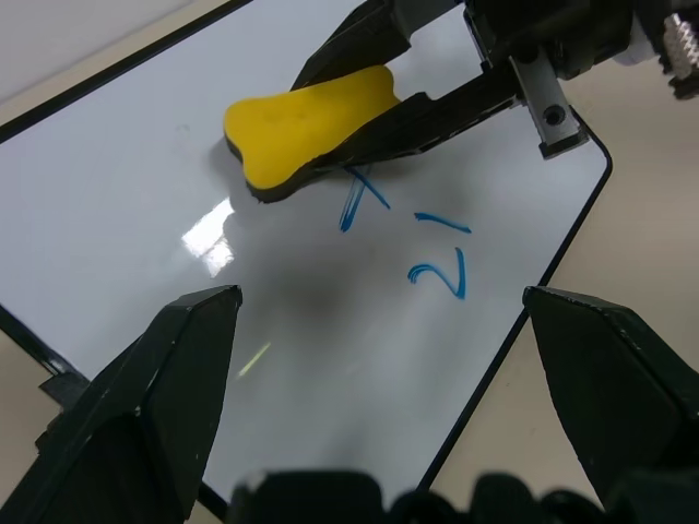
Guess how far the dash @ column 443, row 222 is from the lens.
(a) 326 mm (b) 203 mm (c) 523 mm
b
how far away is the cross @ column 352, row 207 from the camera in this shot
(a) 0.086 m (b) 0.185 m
b
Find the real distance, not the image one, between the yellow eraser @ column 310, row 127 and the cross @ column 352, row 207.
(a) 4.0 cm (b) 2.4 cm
a
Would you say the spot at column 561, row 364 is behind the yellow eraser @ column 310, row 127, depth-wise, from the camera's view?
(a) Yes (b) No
b
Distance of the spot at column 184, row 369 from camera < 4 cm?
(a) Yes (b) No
b
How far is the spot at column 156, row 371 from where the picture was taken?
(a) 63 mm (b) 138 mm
a
